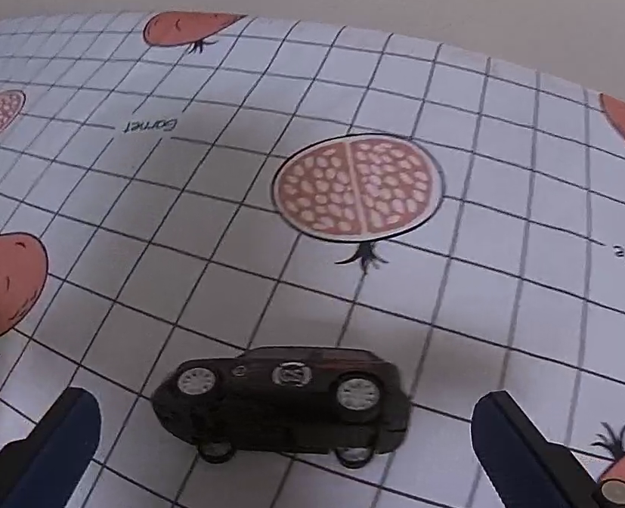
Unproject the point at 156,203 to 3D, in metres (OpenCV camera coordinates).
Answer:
(-0.069, -0.023, 0.199)

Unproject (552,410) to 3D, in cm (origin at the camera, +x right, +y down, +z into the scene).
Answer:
(8.4, 5.4, 13.9)

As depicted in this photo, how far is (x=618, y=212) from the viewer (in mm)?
180

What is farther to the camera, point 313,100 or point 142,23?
point 142,23

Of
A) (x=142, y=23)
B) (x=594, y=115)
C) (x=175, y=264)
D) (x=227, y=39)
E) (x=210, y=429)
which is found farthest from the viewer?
(x=142, y=23)

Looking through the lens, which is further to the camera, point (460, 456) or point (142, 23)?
point (142, 23)

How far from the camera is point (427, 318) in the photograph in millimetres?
162

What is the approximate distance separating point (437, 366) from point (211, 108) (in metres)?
0.169

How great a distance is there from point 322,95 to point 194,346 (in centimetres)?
14.2

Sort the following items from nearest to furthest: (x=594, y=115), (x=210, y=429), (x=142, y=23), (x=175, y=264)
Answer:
(x=210, y=429) < (x=175, y=264) < (x=594, y=115) < (x=142, y=23)

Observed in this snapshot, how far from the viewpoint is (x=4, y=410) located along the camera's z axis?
0.149 m

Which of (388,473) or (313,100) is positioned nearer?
(388,473)

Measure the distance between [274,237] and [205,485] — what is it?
9.8 cm

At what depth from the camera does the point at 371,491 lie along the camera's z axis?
13.1 cm

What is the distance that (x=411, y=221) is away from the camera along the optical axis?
185 mm

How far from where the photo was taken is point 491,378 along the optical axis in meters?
0.148

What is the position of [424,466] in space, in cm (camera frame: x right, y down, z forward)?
(3.6, 6.7, 13.4)

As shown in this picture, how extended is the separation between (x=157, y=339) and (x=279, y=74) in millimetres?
158

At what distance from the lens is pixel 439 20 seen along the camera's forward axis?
27.4cm

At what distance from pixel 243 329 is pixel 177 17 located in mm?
239

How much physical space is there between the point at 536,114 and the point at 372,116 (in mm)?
87

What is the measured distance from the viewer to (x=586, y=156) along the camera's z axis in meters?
0.198

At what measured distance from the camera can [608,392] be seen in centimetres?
14.0
